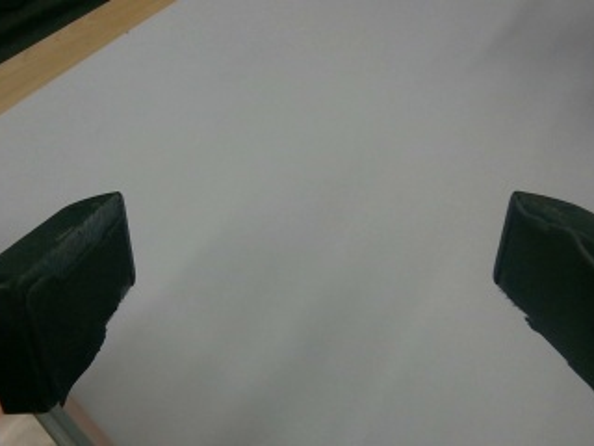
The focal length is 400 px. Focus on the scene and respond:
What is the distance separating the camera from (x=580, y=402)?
0.731ft

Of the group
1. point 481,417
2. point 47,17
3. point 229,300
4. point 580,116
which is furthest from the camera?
point 47,17

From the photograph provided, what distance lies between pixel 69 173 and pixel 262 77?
0.185 m

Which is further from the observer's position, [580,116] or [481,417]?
[580,116]

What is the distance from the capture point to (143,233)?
0.918 feet

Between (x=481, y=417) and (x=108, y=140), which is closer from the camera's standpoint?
(x=481, y=417)

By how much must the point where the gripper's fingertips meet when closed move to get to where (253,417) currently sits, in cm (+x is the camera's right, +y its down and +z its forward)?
(-3.0, 10.3, 10.5)

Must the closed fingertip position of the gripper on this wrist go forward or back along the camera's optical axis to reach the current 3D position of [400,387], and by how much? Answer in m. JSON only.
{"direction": "forward", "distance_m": 0.114}

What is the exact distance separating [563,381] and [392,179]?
16.4 cm

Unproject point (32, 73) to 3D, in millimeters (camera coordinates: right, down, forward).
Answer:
(-272, -154, 402)

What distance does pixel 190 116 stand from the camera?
34.2 centimetres

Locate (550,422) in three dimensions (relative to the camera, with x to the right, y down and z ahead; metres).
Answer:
(0.135, 0.106, 0.217)

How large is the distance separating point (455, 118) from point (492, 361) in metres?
0.200

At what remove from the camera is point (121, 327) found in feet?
0.794

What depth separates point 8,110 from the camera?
1.134 feet

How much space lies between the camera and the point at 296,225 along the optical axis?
284 millimetres

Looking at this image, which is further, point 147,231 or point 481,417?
point 147,231

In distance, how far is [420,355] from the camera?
23.5 centimetres

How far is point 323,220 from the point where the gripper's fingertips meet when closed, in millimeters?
175

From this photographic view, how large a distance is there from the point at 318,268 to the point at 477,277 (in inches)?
4.05

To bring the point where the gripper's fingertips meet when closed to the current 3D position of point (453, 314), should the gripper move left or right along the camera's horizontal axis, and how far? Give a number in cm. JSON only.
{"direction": "right", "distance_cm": 8.9}

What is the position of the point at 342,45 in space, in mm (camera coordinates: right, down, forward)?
(44, -173, 395)

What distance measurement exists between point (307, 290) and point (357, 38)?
0.895ft

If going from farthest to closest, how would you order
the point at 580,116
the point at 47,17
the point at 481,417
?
the point at 47,17 → the point at 580,116 → the point at 481,417

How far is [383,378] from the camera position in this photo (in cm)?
22.9

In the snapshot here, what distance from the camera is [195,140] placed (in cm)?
32.8

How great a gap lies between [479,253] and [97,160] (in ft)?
0.962
